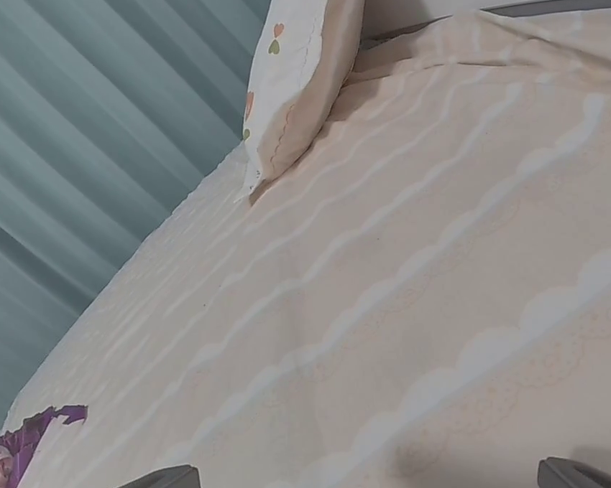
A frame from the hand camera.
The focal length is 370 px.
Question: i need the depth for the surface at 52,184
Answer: about 141.6cm

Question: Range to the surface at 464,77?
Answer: about 31.2cm

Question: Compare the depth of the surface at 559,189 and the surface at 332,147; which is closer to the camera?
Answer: the surface at 559,189

